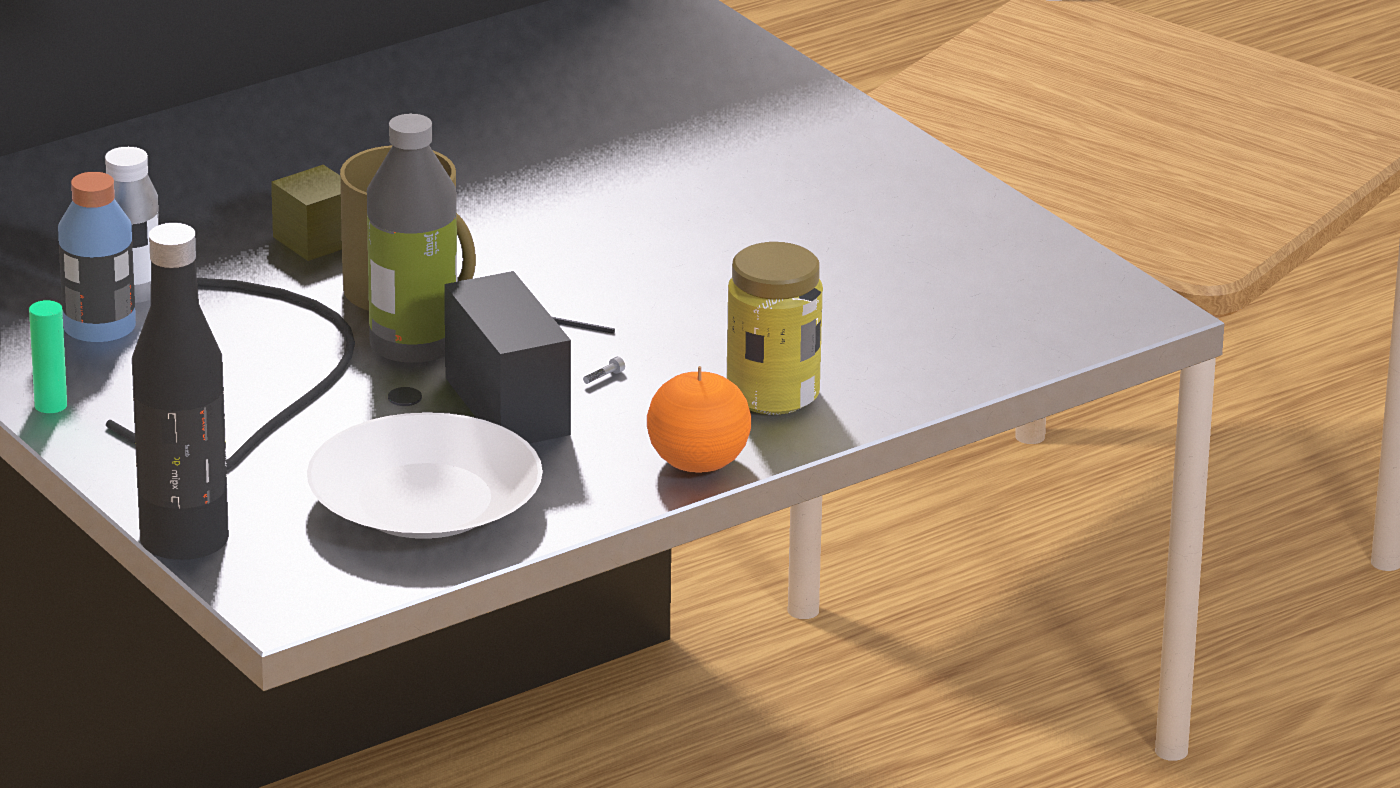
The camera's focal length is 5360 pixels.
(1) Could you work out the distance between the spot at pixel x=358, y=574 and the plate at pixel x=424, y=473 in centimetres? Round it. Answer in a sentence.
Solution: A string stretched from the spot at pixel x=358, y=574 to the plate at pixel x=424, y=473 would measure 13 centimetres.
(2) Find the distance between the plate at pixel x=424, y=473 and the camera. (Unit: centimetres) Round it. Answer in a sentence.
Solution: The estimated depth of the plate at pixel x=424, y=473 from the camera is 368 centimetres.
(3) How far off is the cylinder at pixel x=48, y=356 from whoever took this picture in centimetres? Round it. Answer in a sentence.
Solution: Along the camera's viewing axis, the cylinder at pixel x=48, y=356 is 373 centimetres out.
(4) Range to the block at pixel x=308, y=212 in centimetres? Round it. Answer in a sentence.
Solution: The block at pixel x=308, y=212 is at a depth of 393 centimetres.
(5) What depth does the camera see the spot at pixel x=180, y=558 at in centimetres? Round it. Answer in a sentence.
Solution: Looking through the camera, the spot at pixel x=180, y=558 is about 358 centimetres away.
